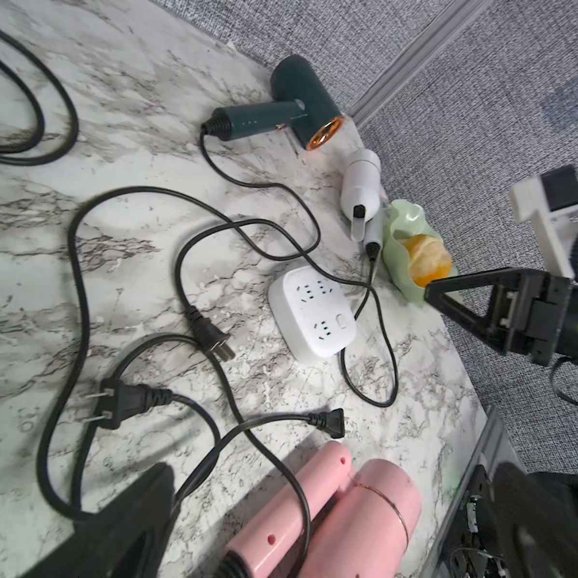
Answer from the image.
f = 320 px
(1) Claim one: the black plug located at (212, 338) sits left of the white power strip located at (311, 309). Claim two: the black plug sits right of the white power strip. Which claim is false, the first claim or the second claim?
Solution: The second claim
(2) From the camera's view, the black plug is on which side of the white power strip: right or left?
Solution: Left
